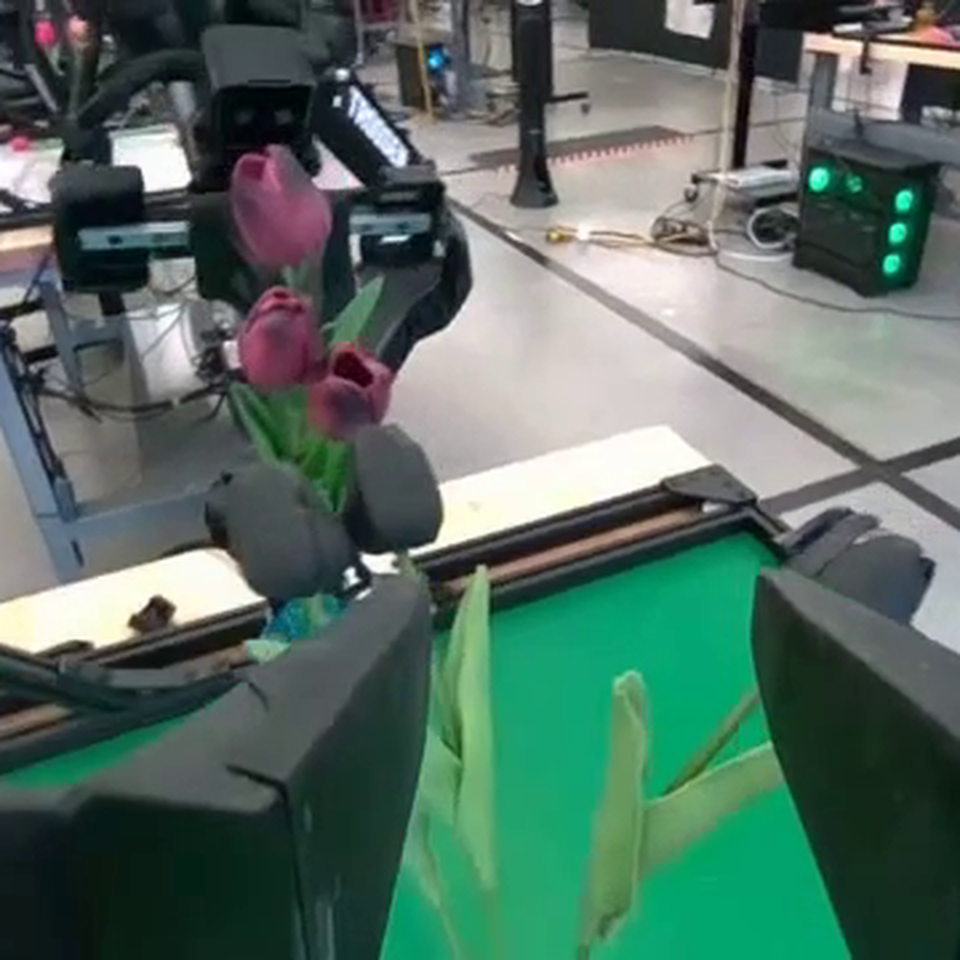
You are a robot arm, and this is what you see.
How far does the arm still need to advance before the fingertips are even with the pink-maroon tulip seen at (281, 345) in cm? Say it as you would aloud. Twenty-four centimetres
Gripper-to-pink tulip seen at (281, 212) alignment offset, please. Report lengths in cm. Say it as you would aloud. Left by eleven centimetres; up by three centimetres
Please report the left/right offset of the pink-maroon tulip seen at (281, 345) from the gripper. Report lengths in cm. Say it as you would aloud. Left by ten centimetres
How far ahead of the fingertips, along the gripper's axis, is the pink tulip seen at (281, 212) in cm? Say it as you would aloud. Thirty centimetres
